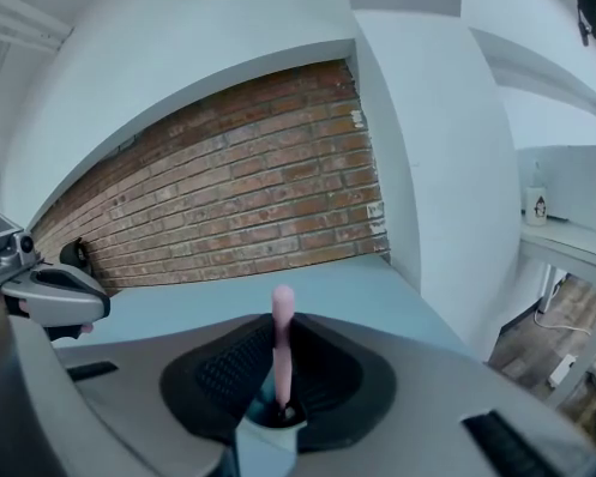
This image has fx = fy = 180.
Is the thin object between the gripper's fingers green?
No, it is pink.

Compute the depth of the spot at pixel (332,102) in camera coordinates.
~48.4 cm.

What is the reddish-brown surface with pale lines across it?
It is a brick wall.

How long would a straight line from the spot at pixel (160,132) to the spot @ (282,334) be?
~82.5 cm.

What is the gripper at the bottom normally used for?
It is used for grasping and holding objects.

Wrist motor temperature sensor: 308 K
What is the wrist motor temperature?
308 K

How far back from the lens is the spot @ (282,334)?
~11.1 cm.

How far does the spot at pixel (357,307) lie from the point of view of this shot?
~37.8 cm.

